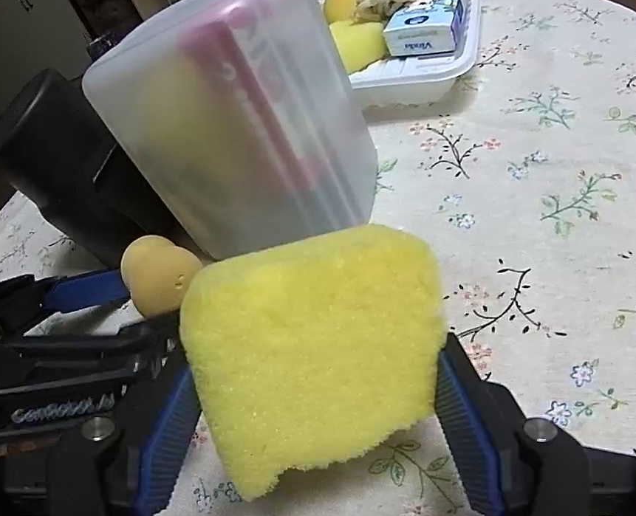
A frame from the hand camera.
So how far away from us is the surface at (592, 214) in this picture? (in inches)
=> roughly 6.9 in
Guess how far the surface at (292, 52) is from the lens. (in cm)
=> roughly 16.4 cm
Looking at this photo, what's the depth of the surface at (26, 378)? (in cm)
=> roughly 12.2 cm
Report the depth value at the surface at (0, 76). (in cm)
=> roughly 290.8 cm
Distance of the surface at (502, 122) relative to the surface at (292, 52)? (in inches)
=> roughly 5.4 in
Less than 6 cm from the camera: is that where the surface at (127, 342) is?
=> no
